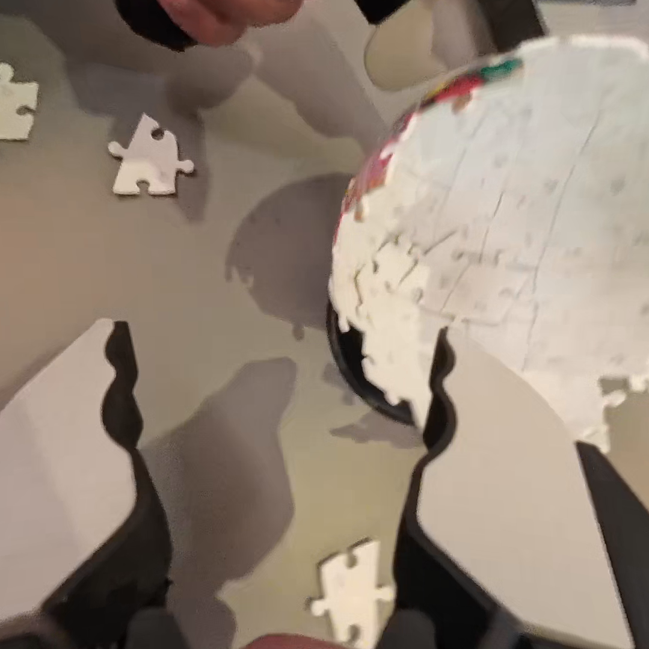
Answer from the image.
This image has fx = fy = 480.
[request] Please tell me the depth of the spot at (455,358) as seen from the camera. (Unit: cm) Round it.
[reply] approx. 11 cm
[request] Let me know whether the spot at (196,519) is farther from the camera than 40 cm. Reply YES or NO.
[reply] NO
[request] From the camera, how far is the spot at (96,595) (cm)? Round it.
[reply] approx. 6 cm
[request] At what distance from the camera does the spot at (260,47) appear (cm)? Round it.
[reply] approx. 25 cm
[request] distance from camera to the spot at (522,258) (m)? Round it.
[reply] approx. 0.19 m
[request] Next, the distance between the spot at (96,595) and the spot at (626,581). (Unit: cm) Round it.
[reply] approx. 7 cm
